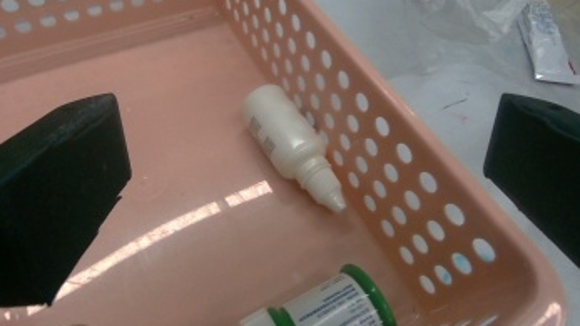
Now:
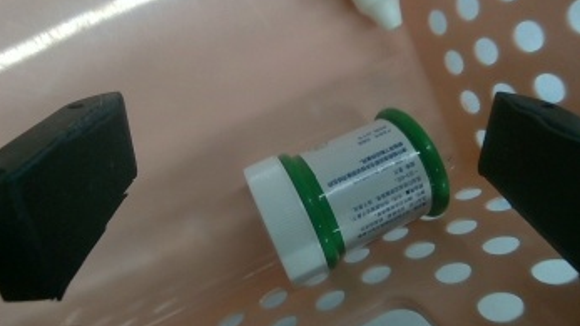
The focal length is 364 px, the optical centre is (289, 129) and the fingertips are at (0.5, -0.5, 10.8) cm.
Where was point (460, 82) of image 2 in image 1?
[396, 241]
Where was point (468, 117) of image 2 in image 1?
[411, 268]
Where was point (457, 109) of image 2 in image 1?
[402, 263]
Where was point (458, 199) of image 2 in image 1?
out of view
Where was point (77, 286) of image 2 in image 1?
out of view
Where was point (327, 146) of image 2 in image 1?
[300, 295]
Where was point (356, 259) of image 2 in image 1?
out of view
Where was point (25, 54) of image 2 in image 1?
[101, 270]
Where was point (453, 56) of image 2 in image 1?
[385, 223]
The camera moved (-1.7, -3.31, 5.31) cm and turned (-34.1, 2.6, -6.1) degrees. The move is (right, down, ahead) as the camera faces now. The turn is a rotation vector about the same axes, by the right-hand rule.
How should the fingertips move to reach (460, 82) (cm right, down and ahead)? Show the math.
In image 1: (396, 241)
Lens distortion: small
Corrected for the turn = (396, 241) rotated by (34.1, -2.6, 6.1) degrees = (377, 28)
Disparity in x = 377 - 460 = -83 px
Pixels from centre = 377 - 289 = 88 px
Depth = (focal length · move right - pixels from centre · move ahead) / disparity = (364 · (-1.7) - 88 · 5.31) / (-83) = (-618.8 - 467.28) / (-83) = -1086.08 / (-83) = 13.1 cm
Right of the camera = (x - centre x) · depth / focal length = (460 - 289) · 13.1 / 364 = 6.2 cm
Down from the camera = (y - centre y) · depth / focal length = (82 - 129) · 13.1 / 364 = -1.7 cm
Offset = (right, down, depth) - fingertips = (6.2, -1.7, 13.1) - (0.5, -0.5, 10.8) = (5.7, -1.2, 2.3) cm
Would the fingertips close on that exact spot? no
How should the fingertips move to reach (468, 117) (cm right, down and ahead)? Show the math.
In image 1: (411, 268)
Lens distortion: small
Corrected for the turn = (411, 268) rotated by (34.1, -2.6, 6.1) degrees = (384, 54)
Disparity in x = 384 - 468 = -84 px
Pixels from centre = 384 - 289 = 95 px
Depth = (focal length · move right - pixels from centre · move ahead) / disparity = (364 · (-1.7) - 95 · 5.31) / (-84) = (-618.8 - 504.45) / (-84) = -1123.25 / (-84) = 13.4 cm
Right of the camera = (x - centre x) · depth / focal length = (468 - 289) · 13.4 / 364 = 6.6 cm
Down from the camera = (y - centre y) · depth / focal length = (117 - 129) · 13.4 / 364 = -0.4 cm
Offset = (right, down, depth) - fingertips = (6.6, -0.4, 13.4) - (0.5, -0.5, 10.8) = (6.1, 0.1, 2.6) cm
Would the fingertips close on that exact spot? no
